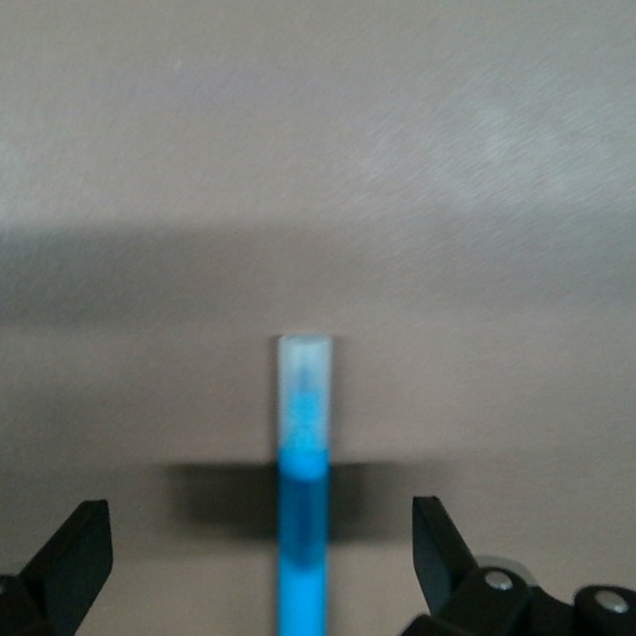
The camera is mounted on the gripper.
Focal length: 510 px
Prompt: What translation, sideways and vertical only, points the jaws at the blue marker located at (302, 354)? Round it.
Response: Right: 1 cm, up: 5 cm

